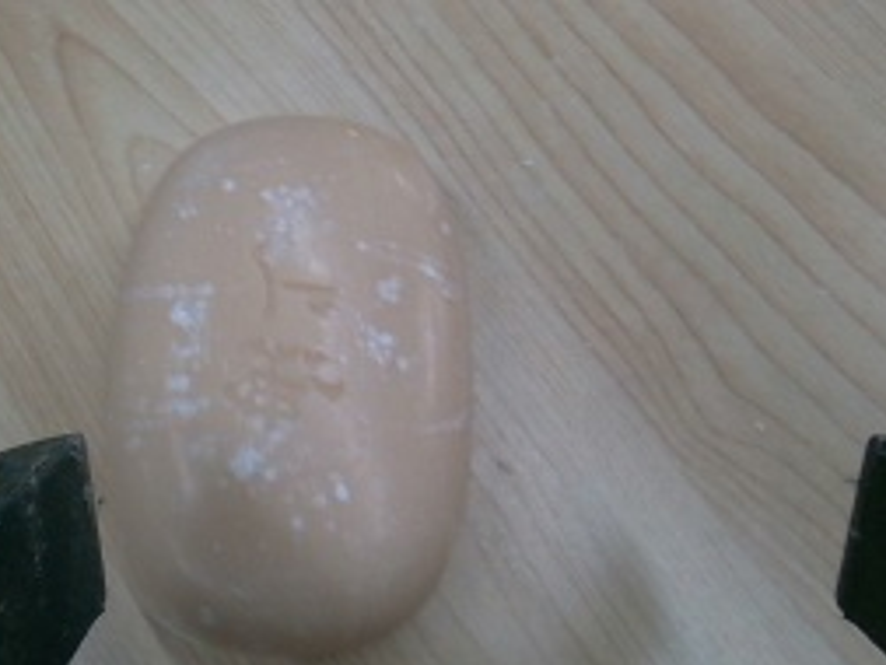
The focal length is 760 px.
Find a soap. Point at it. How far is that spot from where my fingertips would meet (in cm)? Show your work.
Where the fingertips would meet: at (468, 463), depth ≈ 11.2 cm
Soap: at (288, 372), depth ≈ 11.1 cm
Forward = object depth - fingertip depth = 11.1 - 11.2 = -0.1 cm
Right of the fingertips ≈ -2.6 cm
Down from the fingertips ≈ -1.3 cm
Total distance = sqrt(forward^2 + right^2 + down^2) = sqrt((-0.1)^2 + (-2.6)^2 + (-1.3)^2) = 2.9 cm
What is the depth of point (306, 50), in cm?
16.1
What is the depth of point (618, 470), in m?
0.14
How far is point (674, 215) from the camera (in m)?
0.15
